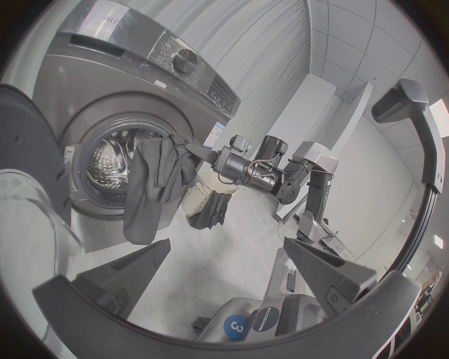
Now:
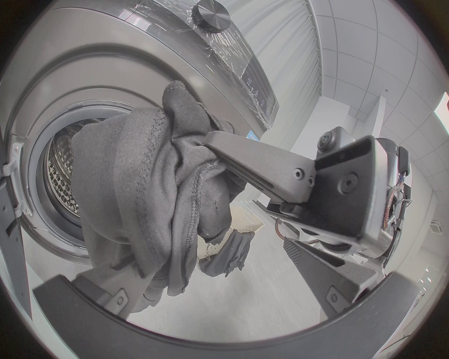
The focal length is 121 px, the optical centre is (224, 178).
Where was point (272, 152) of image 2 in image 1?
[204, 148]
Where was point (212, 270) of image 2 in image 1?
[199, 224]
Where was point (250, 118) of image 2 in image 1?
[215, 114]
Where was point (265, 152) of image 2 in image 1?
[202, 147]
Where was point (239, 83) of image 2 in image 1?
[205, 97]
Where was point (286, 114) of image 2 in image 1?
[268, 91]
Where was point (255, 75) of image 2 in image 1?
[218, 88]
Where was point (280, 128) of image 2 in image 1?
[261, 104]
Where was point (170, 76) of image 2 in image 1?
[165, 102]
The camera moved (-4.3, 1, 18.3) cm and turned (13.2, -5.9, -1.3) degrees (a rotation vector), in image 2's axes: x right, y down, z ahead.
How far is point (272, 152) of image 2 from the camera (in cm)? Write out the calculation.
In image 1: (204, 148)
Lens distortion: small
Without the rotation = (204, 148) rotated by (-13.2, 5.9, 1.3) degrees = (217, 176)
Shift in x = 217 − 272 = -55 px
Pixels from centre = 217 − 224 = -7 px
Depth = (focal length × move right − pixels from centre × move ahead) ÷ shift = (121 × (-4.3) − (-7) × 18.3) ÷ (-55) = (-520.3 − (-128.1)) ÷ (-55) = -392.2 ÷ (-55) = 7.1 cm
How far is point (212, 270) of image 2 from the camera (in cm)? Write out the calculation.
In image 1: (199, 224)
Lens distortion: too large to triangulate
Estimated depth ≈ 53.4 cm
